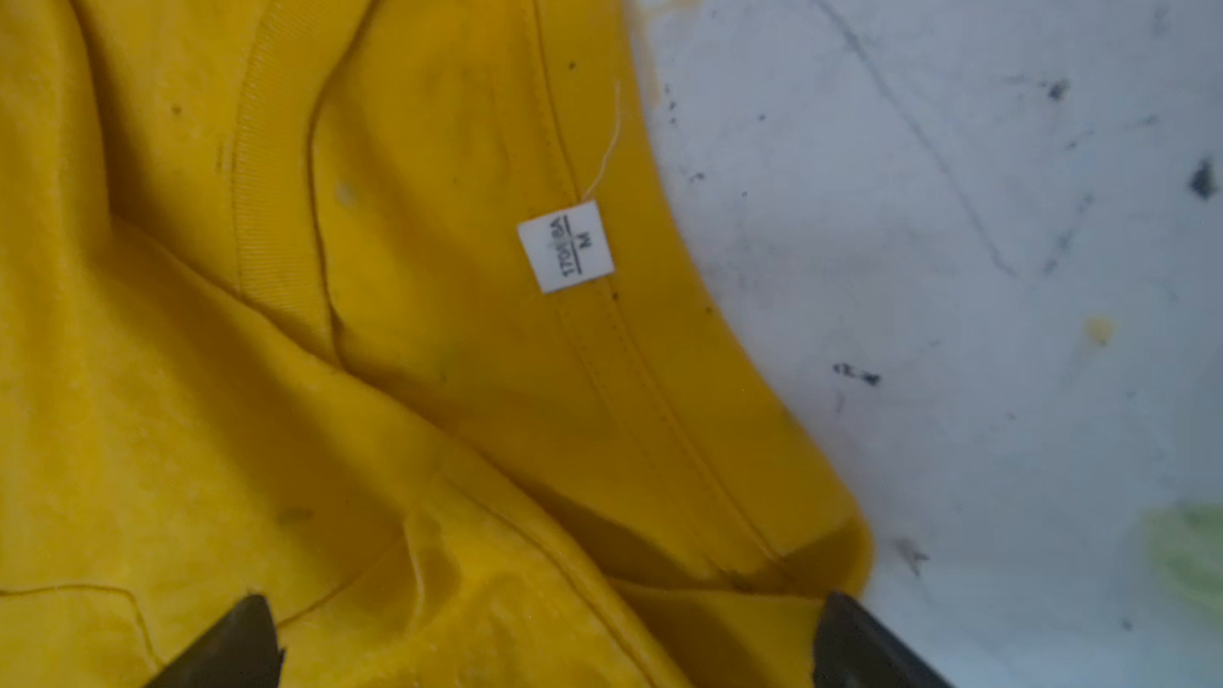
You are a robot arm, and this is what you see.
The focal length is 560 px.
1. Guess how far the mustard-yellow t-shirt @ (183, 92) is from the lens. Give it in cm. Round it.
Measured from the camera, the mustard-yellow t-shirt @ (183, 92) is 12 cm away.
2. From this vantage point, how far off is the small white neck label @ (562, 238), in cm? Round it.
The estimated depth of the small white neck label @ (562, 238) from the camera is 11 cm.
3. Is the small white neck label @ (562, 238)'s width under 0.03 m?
Yes
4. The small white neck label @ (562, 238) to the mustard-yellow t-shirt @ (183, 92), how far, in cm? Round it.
distance from the small white neck label @ (562, 238) to the mustard-yellow t-shirt @ (183, 92) is roughly 9 cm
